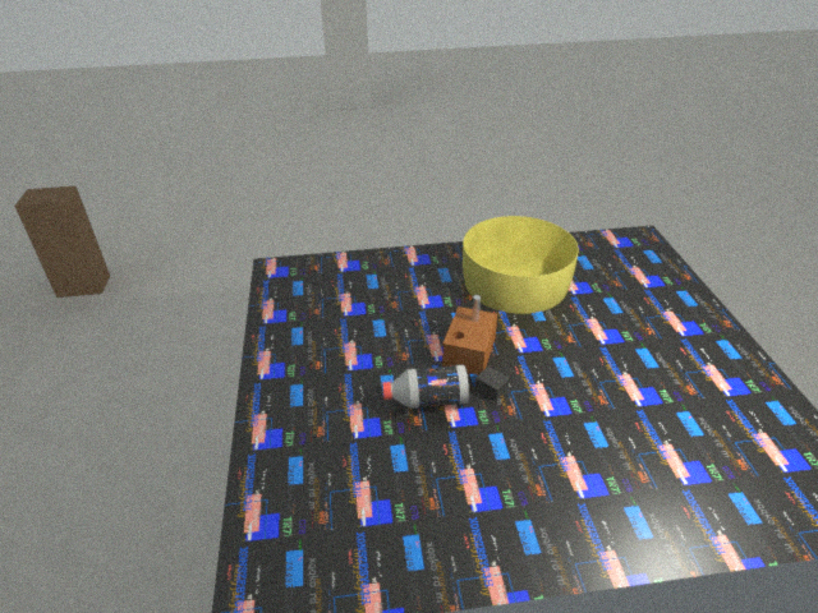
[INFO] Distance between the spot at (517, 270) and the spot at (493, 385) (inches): 16.4
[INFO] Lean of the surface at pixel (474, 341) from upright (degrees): 89
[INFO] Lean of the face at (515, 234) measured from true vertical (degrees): 3
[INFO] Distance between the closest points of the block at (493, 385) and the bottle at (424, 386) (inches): 0.9
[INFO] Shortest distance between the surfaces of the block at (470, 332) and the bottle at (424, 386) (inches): 1.3
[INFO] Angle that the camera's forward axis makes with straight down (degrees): 52
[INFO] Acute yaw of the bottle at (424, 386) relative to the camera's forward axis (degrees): 85
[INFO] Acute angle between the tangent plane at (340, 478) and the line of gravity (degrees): 90
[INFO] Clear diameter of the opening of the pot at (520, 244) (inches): 9.6
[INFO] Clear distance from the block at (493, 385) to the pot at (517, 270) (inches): 7.9
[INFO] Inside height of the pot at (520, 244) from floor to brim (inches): 3.9
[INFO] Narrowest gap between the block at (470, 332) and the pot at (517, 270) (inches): 3.3
